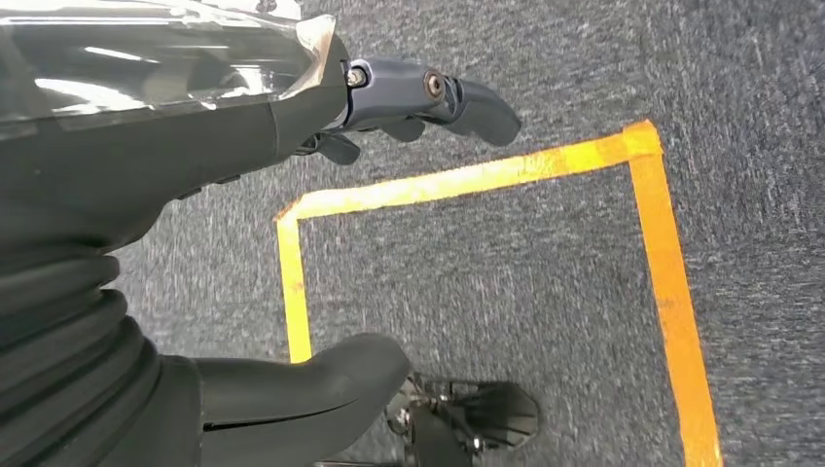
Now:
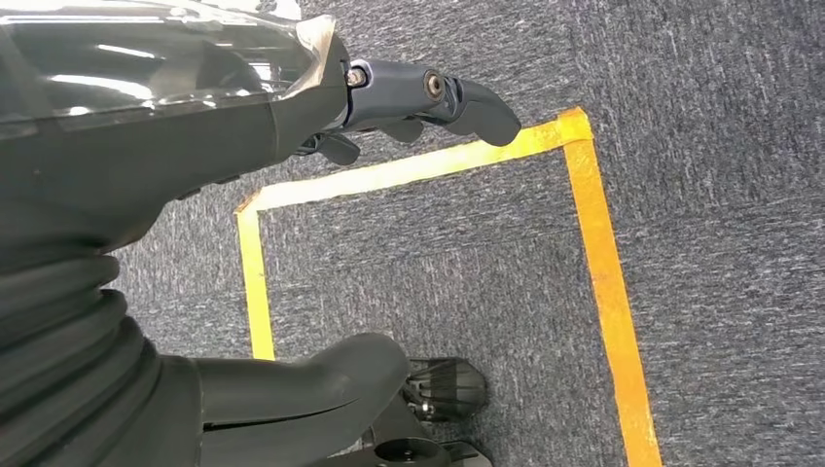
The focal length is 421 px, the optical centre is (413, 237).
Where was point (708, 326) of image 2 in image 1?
[790, 363]
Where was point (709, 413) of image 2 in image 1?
[789, 458]
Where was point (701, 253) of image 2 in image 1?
[784, 283]
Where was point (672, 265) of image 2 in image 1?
[749, 294]
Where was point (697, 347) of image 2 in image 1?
[776, 385]
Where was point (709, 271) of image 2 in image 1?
[792, 303]
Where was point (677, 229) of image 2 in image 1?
[756, 255]
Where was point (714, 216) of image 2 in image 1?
[800, 243]
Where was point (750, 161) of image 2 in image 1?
out of view
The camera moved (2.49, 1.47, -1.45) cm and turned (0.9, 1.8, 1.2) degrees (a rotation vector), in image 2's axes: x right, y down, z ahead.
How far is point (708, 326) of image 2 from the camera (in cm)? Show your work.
Same point in image 1: (790, 363)
Lens distortion: small
With the camera's turn undone = (790, 363) rotated by (-0.9, -1.8, -1.2) degrees = (771, 359)
Disparity in x = 771 − 708 = 63 px
Pixels from centre = 771 − 413 = 358 px
Depth = (focal length × move right − pixels from centre × move ahead) / disparity = (421 × 2.49 − 358 × (-1.45)) / 63 = (1048.29 − (-519.1)) / 63 = 1567.39 / 63 = 24.9 cm
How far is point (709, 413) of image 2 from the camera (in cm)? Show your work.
Same point in image 1: (789, 458)
Lens distortion: small
With the camera's turn undone = (789, 458) rotated by (-0.9, -1.8, -1.2) degrees = (773, 453)
Disparity in x = 773 − 709 = 64 px
Pixels from centre = 773 − 413 = 360 px
Depth = (focal length × move right − pixels from centre × move ahead) / disparity = (421 × 2.49 − 360 × (-1.45)) / 64 = (1048.29 − (-522)) / 64 = 1570.29 / 64 = 24.5 cm
